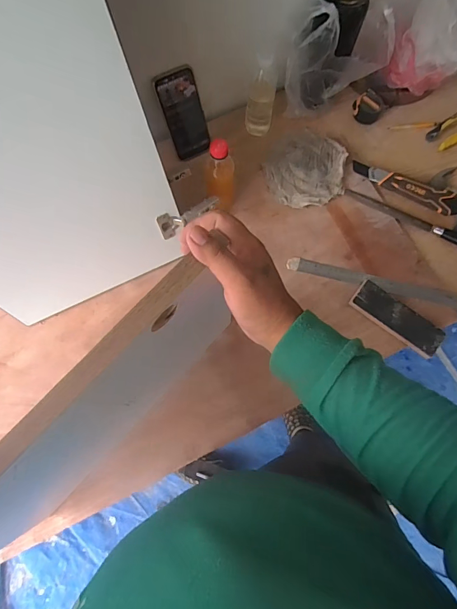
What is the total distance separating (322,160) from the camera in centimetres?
77.8

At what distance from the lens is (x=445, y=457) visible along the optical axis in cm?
27.4

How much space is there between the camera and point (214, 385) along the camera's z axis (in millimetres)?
677

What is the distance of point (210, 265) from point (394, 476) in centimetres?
22.2

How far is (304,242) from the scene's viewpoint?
0.752m

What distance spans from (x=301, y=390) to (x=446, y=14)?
2.615ft

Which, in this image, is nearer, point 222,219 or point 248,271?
point 248,271

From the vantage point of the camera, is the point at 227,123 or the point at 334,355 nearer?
the point at 334,355

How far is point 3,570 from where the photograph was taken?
3.785 feet

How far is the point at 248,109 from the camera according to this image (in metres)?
0.761

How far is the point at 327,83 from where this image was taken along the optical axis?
748 millimetres

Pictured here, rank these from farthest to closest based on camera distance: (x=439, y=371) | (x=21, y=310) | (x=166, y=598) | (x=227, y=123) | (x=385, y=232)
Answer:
1. (x=439, y=371)
2. (x=227, y=123)
3. (x=385, y=232)
4. (x=21, y=310)
5. (x=166, y=598)

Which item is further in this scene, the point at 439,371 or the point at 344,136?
the point at 439,371

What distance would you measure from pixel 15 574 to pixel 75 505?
81.9 cm

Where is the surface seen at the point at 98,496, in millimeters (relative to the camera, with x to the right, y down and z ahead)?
(-225, 334, 650)

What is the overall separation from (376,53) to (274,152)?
26.6 cm

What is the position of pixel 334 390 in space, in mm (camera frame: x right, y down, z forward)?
(88, 72, 310)

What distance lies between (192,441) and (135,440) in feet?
0.328

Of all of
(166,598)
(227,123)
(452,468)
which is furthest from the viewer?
(227,123)

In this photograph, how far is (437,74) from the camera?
2.492 ft

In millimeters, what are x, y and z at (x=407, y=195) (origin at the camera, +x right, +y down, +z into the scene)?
(362, -220, 757)

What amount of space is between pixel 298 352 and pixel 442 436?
12.2cm

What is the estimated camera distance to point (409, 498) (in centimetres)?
28.8
